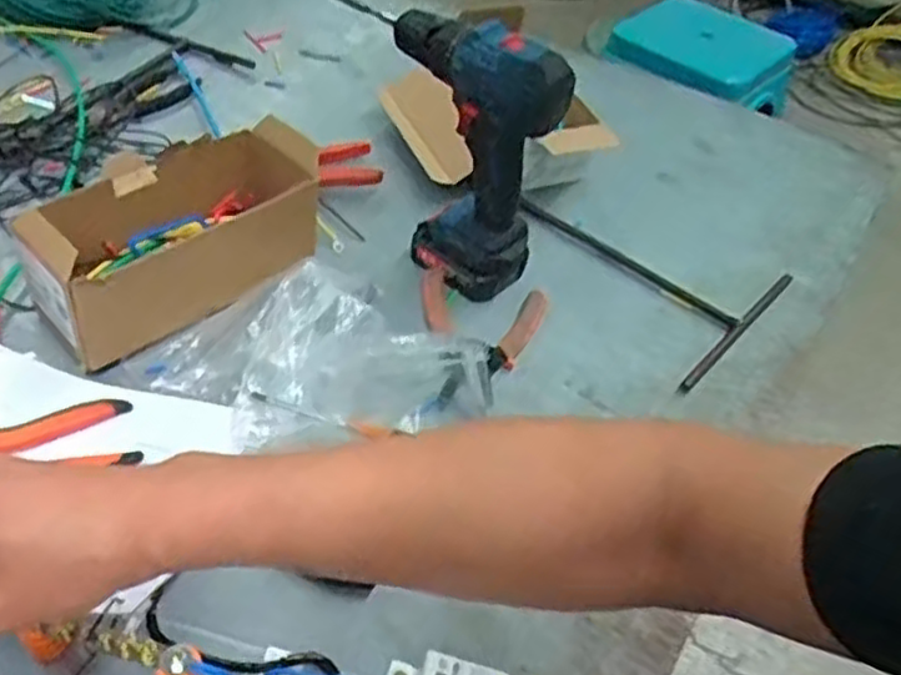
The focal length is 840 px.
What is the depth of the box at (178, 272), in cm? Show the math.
Edges: (34, 301), (319, 183)
Physical size: about 25.4 cm
Size in pixels = sqrt((319 - 34)^2 + (301 - 183)^2) = 308 px
Distance = focal length * physical size / size in pixels = 840 * 25.4 / 308 = 69.3 cm
